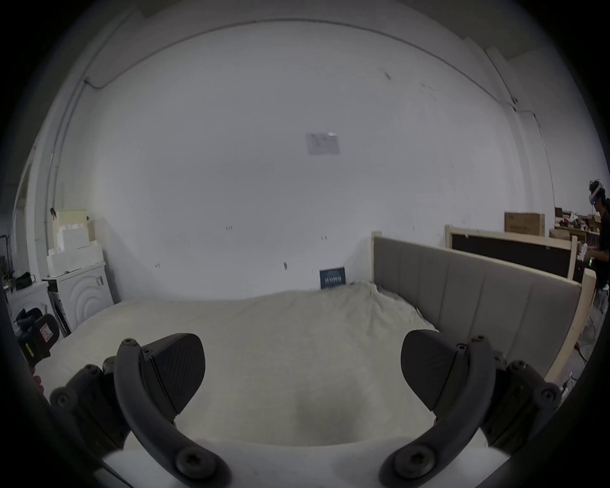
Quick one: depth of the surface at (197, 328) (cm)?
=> 71.3cm.
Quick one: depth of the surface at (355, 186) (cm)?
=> 116.0cm.
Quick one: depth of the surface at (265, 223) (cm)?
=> 112.0cm.
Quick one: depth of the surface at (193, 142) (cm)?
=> 98.3cm.
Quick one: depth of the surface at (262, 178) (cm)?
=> 108.3cm.
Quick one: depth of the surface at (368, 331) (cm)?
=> 62.2cm.
